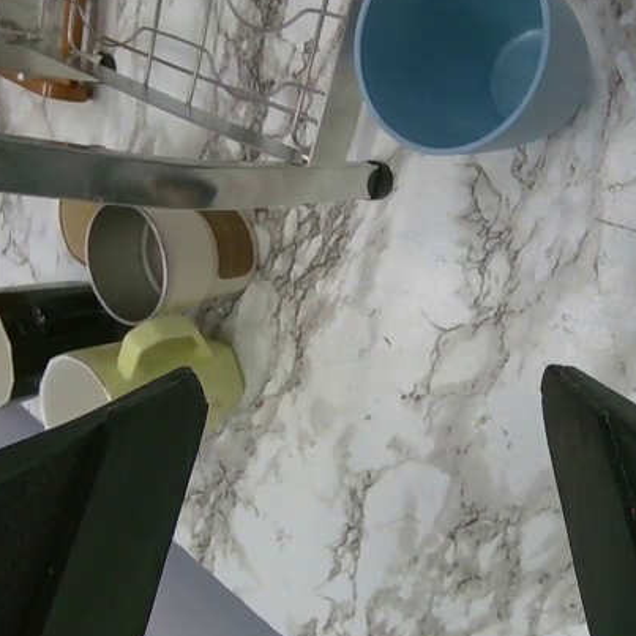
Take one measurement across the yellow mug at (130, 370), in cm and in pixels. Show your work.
Real size ≈ 12.1 cm
Opposite edges: (44, 372), (238, 369)
Size in pixels = √((238 − 44)² + (372 − 369)²) = 194 px
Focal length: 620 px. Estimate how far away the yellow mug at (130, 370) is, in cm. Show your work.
Distance from the camera = focal length × real size / size in pixels = 620 × 12.1 / 194 = 38.7 cm
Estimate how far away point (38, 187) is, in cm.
22.2
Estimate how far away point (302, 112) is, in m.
0.386
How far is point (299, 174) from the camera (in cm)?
29.7
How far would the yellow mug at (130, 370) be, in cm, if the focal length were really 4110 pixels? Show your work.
Distance from the camera = focal length × real size / size in pixels = 4110 × 12.1 / 194 = 256.3 cm
